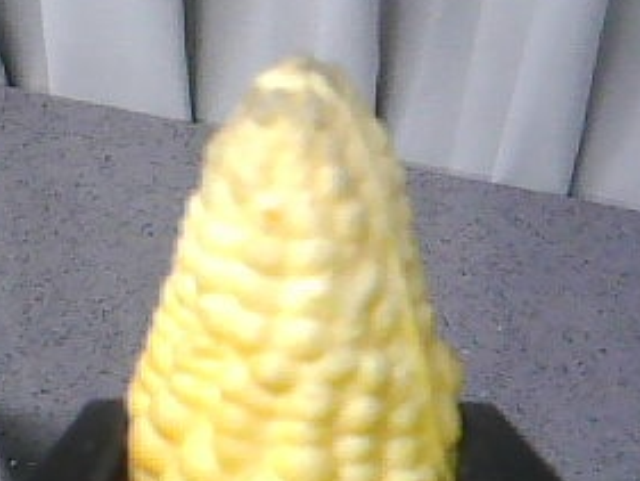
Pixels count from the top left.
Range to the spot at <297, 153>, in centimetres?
10.0 centimetres

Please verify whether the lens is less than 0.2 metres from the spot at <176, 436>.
yes

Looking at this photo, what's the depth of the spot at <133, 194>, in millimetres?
694 millimetres

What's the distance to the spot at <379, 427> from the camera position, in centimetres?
10.1 centimetres

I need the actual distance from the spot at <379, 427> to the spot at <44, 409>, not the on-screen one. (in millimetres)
522 millimetres

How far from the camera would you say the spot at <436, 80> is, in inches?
26.9 inches

